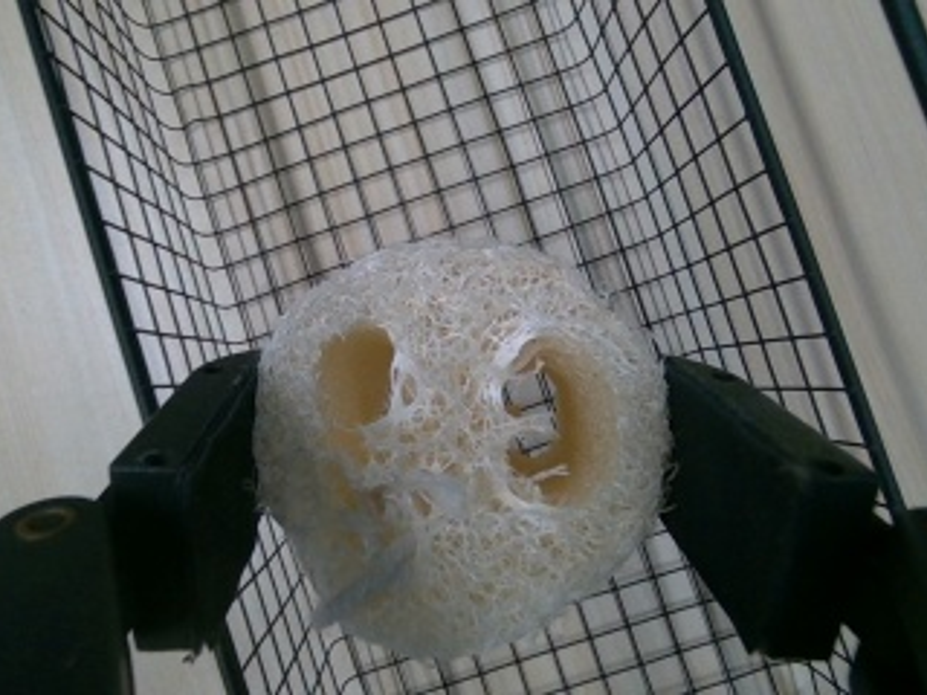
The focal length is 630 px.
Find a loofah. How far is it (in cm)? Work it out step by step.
Location: (453, 531)
Opposite edges: (256, 448), (667, 448)
Apparent size = 667 - 256 = 411 px
True size ≈ 5.7 cm
Depth = focal length * true size / apparent size = 630 * 5.7 / 411 = 8.7 cm
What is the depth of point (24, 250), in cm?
22.3
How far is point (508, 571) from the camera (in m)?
0.08
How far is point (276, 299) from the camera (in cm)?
21.7
